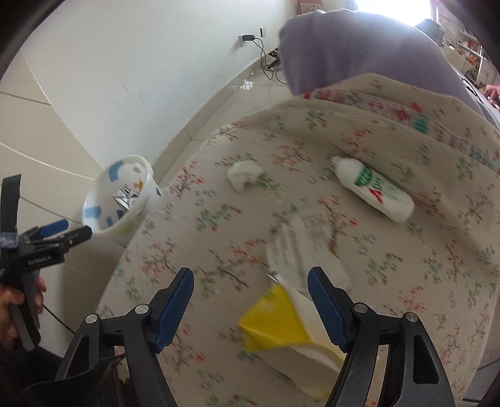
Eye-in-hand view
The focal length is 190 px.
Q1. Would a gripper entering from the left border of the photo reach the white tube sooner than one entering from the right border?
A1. no

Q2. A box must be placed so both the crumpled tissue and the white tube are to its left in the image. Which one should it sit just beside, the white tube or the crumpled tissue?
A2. the white tube

